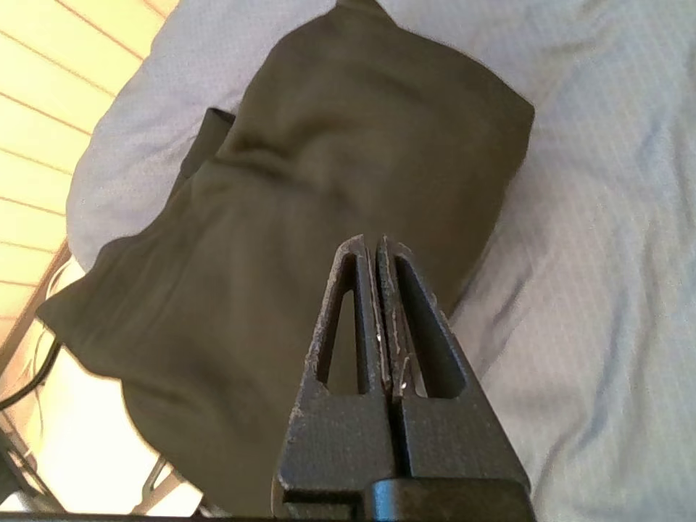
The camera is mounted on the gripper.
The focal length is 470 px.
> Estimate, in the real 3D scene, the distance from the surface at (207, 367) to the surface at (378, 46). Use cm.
22.3
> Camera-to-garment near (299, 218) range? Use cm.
28.0
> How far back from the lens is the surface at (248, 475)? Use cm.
26.6
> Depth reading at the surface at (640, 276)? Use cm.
28.8
